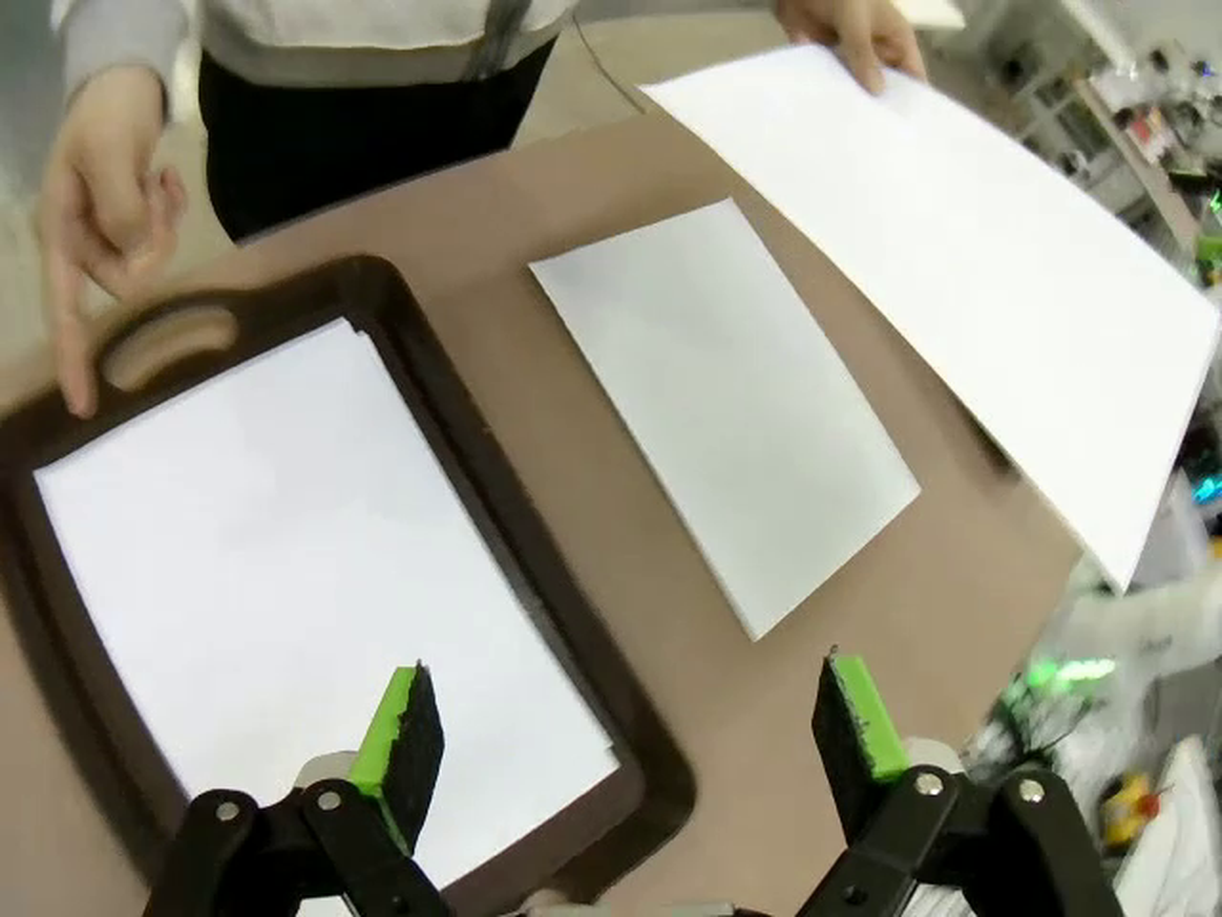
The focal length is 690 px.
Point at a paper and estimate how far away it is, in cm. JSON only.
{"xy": [778, 467], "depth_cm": 48.6}
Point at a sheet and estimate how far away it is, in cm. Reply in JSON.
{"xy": [273, 545], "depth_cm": 33.8}
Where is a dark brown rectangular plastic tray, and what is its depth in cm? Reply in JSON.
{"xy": [638, 807], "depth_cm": 36.6}
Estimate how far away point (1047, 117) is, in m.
2.848
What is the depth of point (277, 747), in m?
0.305
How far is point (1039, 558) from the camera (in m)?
0.590
